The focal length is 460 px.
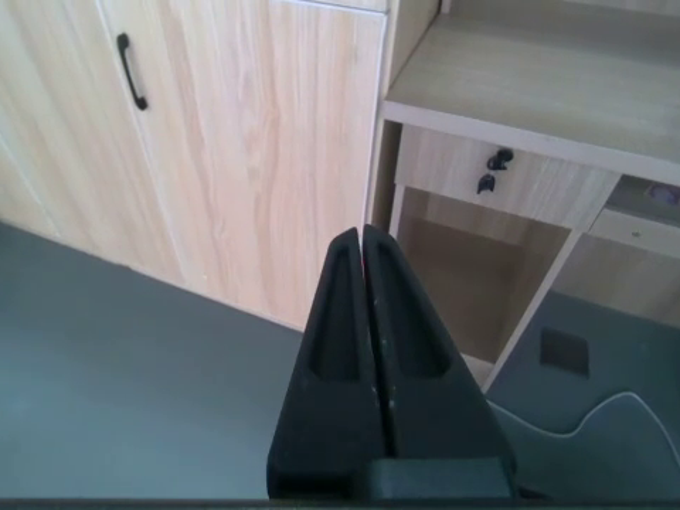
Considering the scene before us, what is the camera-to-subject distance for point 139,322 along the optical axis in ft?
3.346

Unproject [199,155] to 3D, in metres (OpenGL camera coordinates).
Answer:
(-0.224, 0.156, -0.737)

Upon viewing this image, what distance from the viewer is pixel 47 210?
0.998 meters

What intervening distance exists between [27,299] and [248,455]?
24.77 inches

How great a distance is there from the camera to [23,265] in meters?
1.085

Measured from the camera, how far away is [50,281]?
106.6 centimetres

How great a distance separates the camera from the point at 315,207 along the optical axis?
2.413 feet

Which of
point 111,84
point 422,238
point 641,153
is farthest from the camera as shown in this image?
point 422,238

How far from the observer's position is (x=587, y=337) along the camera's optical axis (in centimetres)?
108.3

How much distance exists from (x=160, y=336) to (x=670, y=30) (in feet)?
3.453

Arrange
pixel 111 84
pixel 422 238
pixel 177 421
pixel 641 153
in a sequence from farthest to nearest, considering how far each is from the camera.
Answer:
pixel 422 238 > pixel 177 421 > pixel 111 84 > pixel 641 153

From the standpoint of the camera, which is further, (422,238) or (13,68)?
(422,238)

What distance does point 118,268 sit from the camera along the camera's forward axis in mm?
1103

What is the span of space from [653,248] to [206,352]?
31.73 inches

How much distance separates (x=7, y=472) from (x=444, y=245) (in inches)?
38.15

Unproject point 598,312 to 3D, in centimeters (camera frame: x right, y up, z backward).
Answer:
(59.5, -13.5, -112.6)

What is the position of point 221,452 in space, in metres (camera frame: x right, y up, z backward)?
(-0.224, -0.373, -0.863)

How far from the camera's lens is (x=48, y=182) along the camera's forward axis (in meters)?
0.925

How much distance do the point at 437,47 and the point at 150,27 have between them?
0.390 meters

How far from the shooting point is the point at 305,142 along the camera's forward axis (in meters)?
0.658

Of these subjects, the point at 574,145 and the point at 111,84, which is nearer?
the point at 574,145

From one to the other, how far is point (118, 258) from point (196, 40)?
0.604 meters

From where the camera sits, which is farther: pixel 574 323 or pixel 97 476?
pixel 574 323
